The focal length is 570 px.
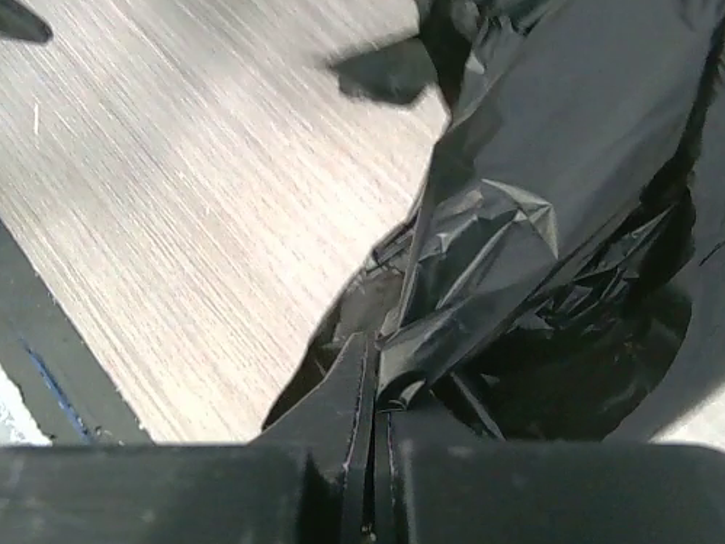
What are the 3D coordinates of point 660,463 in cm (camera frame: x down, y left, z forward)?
(1.1, -1.8, 3.3)

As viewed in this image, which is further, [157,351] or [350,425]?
[157,351]

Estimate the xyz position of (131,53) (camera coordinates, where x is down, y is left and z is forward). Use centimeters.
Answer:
(-16.0, 16.9, 42.4)

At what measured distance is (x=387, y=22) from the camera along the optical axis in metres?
0.326

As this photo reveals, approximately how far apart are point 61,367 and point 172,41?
286 mm

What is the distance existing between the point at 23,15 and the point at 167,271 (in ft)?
0.664

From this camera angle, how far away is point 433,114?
0.317 m

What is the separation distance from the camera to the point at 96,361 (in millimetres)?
471

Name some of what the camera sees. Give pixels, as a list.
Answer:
- glossy film (558,197)

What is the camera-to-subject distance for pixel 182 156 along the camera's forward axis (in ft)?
1.340

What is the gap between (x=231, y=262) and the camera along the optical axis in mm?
394

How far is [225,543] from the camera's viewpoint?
0.031 meters

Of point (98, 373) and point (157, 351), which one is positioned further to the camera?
point (98, 373)

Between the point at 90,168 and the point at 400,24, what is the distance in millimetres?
276

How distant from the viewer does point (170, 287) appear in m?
0.424

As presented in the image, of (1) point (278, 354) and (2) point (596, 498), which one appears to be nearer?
(2) point (596, 498)

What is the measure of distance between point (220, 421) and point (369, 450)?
0.359m

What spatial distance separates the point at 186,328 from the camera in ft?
1.377
